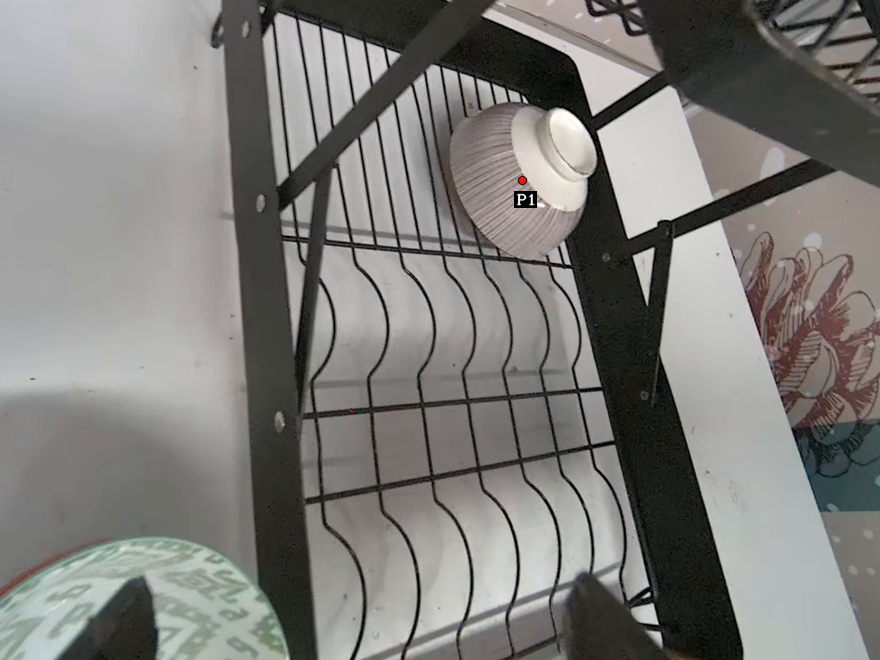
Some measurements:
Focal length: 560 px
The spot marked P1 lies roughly 31 centimeters from the fingertips.
